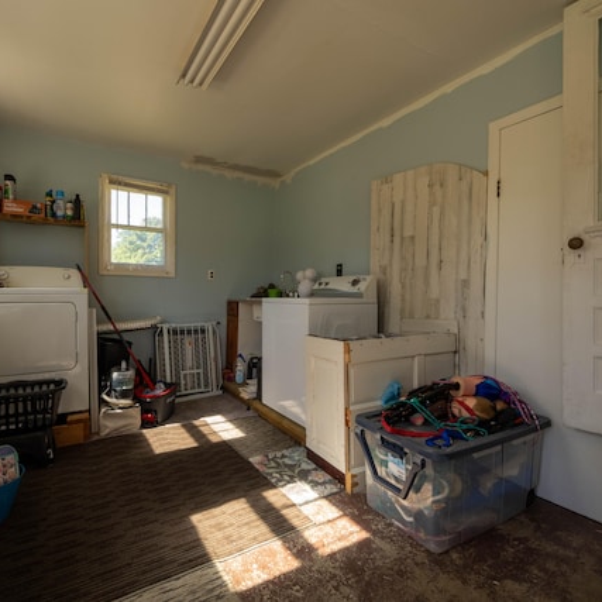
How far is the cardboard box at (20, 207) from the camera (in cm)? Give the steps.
Edges: (1, 206), (44, 208)
Actual size ~ 36.7 cm
Apparent size = sqrt((44 - 1)**2 + (208 - 206)**2) = 43 px
Focal length ~ 340 px
Distance = focal length * actual size / apparent size = 340 * 36.7 / 43 = 290.2 cm
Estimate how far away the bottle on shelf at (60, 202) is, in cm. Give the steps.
Edges: (58, 189), (59, 219)
Actual size ~ 27.7 cm
Apparent size = sqrt((59 - 58)**2 + (219 - 189)**2) = 30 px
Distance = focal length * actual size / apparent size = 340 * 27.7 / 30 = 313.9 cm
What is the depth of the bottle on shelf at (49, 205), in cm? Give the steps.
Edges: (50, 189), (48, 218)
Actual size ~ 26.6 cm
Apparent size = sqrt((50 - 48)**2 + (218 - 189)**2) = 29 px
Distance = focal length * actual size / apparent size = 340 * 26.6 / 29 = 311.9 cm
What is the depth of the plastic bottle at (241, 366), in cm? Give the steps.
Edges: (241, 353), (240, 384)
Actual size ~ 33.9 cm
Apparent size = sqrt((241 - 240)**2 + (384 - 353)**2) = 31 px
Distance = focal length * actual size / apparent size = 340 * 33.9 / 31 = 371.8 cm
